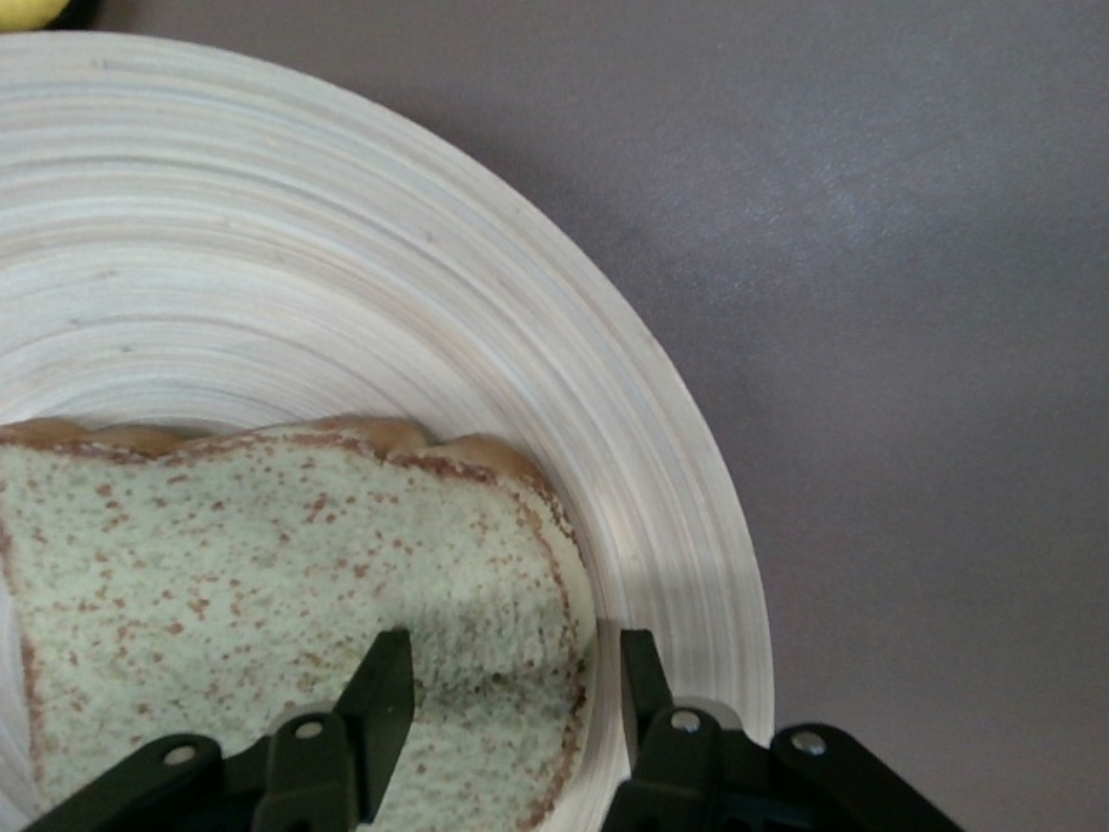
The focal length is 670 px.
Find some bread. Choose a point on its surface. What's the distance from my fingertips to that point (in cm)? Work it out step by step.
Where the fingertips would meet: at (514, 663), depth ≈ 16.4 cm
Bread: at (205, 585), depth ≈ 15.6 cm
Ahead = object depth - fingertip depth = 15.6 - 16.4 = -0.8 cm
Right of the fingertips ≈ -7.2 cm
Down from the fingertips ≈ -2.1 cm
Total distance = √(ahead² + right² + down²) = √((-0.8)² + (-7.2)² + (-2.1)²) = 7.5 cm
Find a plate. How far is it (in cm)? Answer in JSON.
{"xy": [239, 247], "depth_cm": 15.2}
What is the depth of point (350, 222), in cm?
14.6
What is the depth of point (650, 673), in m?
0.136
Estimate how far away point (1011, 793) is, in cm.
19.9
